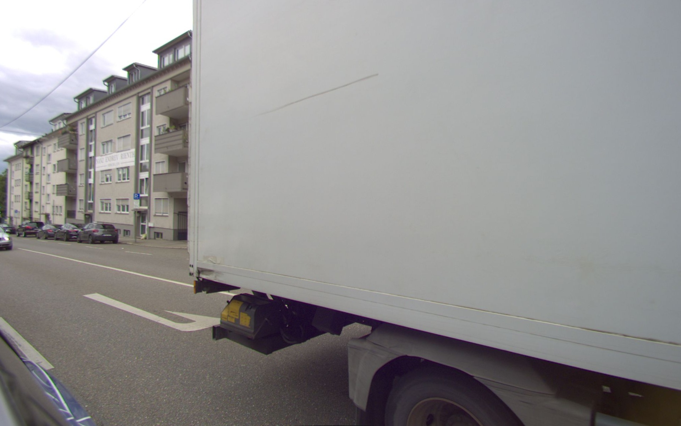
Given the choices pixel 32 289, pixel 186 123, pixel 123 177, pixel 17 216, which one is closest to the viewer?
pixel 186 123

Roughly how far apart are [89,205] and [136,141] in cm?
1356

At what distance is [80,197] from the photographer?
39025mm

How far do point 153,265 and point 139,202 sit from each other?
16.2 meters

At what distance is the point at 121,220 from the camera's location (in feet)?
104

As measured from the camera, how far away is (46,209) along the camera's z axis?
4830 centimetres

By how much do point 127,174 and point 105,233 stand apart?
27.6 ft

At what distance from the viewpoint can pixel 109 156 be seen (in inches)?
1331

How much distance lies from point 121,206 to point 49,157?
26480mm

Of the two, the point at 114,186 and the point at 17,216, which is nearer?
the point at 114,186

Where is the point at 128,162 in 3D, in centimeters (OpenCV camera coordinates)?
(-1814, -422, 3103)

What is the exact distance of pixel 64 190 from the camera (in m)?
39.6

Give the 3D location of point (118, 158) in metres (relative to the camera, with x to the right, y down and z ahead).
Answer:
(-19.86, -4.70, 32.47)

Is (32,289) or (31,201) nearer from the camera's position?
(32,289)

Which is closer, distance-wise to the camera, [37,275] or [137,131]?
[37,275]

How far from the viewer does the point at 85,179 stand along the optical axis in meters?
38.1

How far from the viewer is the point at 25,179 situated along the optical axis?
185ft

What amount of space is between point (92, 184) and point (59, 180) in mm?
11518

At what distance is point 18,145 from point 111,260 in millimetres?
66873

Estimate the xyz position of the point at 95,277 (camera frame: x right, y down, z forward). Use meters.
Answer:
(-6.26, 1.65, 9.23)

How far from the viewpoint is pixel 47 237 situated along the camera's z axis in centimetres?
3128

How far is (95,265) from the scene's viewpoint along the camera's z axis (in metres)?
11.8

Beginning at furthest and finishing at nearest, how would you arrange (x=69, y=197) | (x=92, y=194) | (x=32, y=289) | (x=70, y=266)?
(x=69, y=197), (x=92, y=194), (x=70, y=266), (x=32, y=289)
